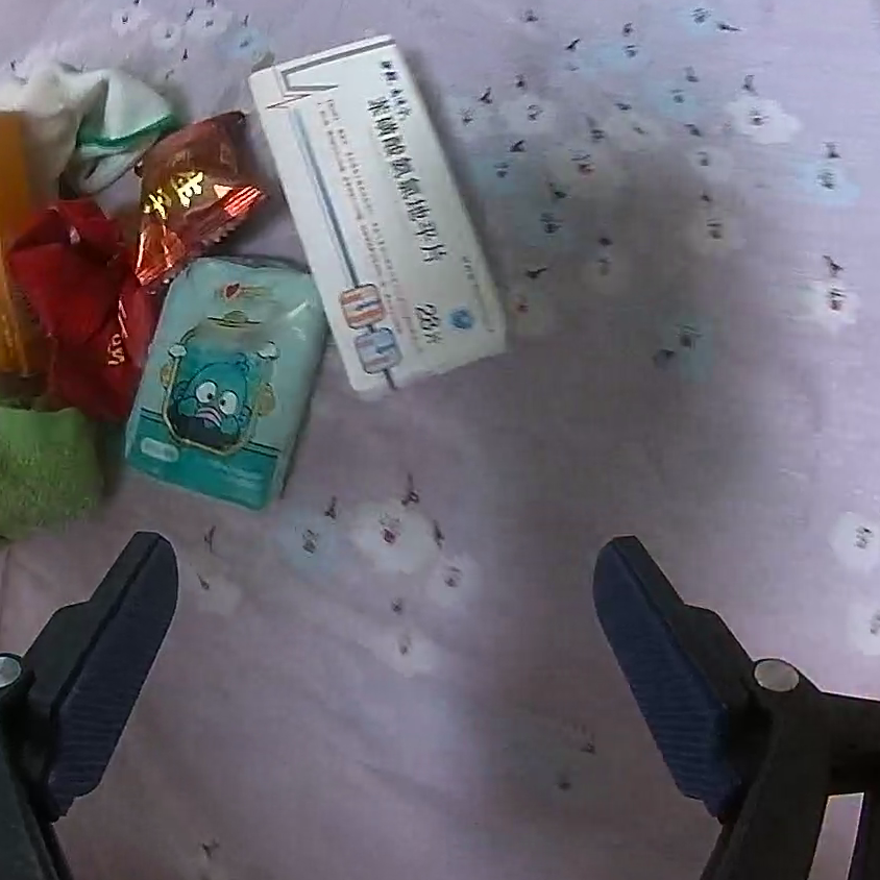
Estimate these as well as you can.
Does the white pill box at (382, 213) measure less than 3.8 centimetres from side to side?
No
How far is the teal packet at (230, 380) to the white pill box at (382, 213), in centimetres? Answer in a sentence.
The Euclidean distance from the teal packet at (230, 380) to the white pill box at (382, 213) measures 7.0 centimetres.
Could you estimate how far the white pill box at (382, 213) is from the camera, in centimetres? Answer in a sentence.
The white pill box at (382, 213) lies at roughly 19.1 centimetres from the camera.
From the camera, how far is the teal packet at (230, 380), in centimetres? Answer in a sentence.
The distance from the camera to the teal packet at (230, 380) is 19.9 centimetres.
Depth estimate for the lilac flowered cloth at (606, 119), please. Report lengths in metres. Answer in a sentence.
The distance from the camera to the lilac flowered cloth at (606, 119) is 0.208 metres.
